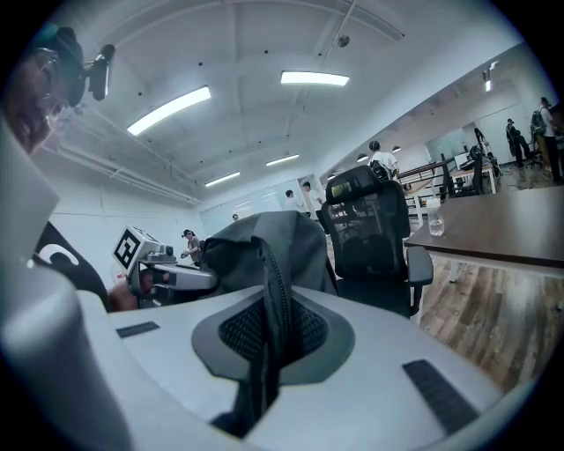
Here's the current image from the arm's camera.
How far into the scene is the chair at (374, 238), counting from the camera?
68.9 cm

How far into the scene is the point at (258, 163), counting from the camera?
473.2 cm

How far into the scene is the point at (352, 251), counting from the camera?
80.8 cm

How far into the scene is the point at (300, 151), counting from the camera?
483.2 cm

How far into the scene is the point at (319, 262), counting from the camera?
13.4 cm

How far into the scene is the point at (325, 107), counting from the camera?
312.5 cm

